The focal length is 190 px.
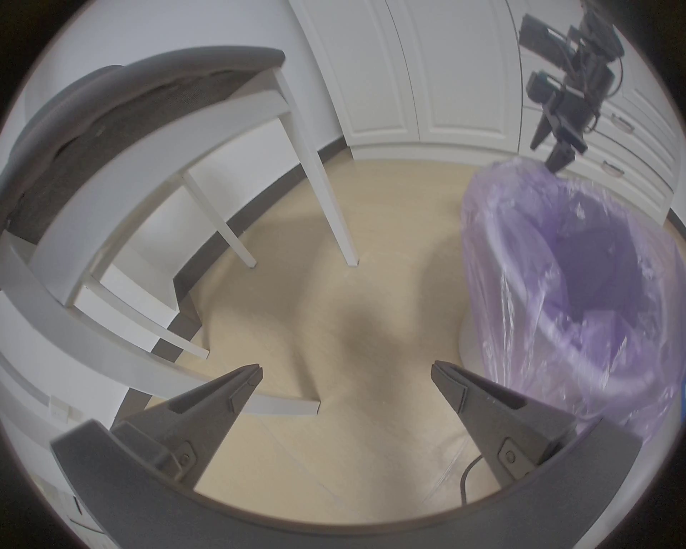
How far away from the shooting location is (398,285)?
39.2 centimetres

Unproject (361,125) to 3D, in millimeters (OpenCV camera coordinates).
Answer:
(91, -719, 733)

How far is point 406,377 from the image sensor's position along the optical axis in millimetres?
279

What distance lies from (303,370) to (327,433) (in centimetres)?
12.7

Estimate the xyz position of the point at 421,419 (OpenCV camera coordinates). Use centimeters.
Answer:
(12.4, 22.5, 23.1)

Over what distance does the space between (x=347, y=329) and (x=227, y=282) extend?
1.622 ft

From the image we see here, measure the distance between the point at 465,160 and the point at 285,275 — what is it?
0.830 meters

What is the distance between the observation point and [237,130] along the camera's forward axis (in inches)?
5.29

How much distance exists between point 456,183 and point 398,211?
0.258 m

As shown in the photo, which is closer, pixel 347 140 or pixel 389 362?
pixel 389 362

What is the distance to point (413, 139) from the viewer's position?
0.659 meters

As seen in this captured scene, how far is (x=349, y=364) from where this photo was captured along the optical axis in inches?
12.74

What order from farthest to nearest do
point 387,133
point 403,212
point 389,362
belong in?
1. point 387,133
2. point 403,212
3. point 389,362

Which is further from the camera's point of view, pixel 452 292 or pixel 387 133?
pixel 387 133

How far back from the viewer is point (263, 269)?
0.578 metres

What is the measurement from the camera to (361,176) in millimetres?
778

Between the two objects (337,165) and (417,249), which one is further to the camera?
(337,165)

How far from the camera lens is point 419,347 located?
0.992 feet

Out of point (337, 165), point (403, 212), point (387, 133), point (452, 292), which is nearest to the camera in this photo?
point (452, 292)

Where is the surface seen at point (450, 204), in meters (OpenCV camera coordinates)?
(0.332, -0.218, 0.495)

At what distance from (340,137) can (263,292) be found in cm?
113.9

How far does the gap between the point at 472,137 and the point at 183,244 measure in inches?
48.03

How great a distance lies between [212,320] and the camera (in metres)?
0.513
